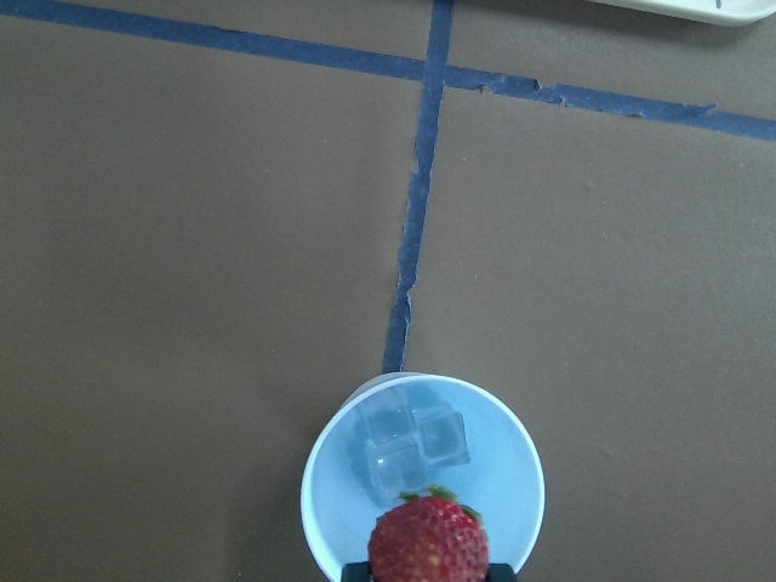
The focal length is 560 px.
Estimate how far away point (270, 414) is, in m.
0.254
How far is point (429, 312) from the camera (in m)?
0.259
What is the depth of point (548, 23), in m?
0.263
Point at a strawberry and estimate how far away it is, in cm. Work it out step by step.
Pixel: (427, 540)
Endpoints: (371, 534), (484, 534)
Size in pixels = 484 - 371 = 113 px
Actual size ≈ 3.0 cm
Distance from the camera = focal length * actual size / size in pixels = 560 * 3.0 / 113 = 14.9 cm
